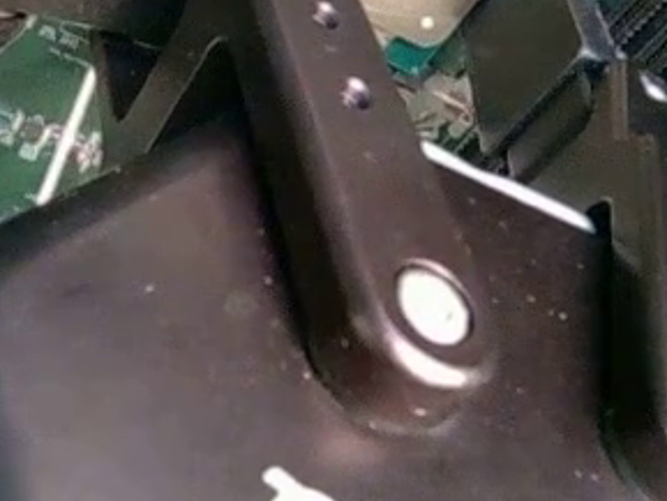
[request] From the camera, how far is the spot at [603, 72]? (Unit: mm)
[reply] 114 mm
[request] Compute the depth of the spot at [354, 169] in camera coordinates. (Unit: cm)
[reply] 6.9 cm
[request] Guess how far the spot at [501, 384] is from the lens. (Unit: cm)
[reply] 7.1 cm
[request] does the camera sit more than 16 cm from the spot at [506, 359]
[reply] Nope
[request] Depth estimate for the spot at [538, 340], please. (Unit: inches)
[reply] 3.0 in
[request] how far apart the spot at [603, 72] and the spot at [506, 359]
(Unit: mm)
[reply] 56 mm
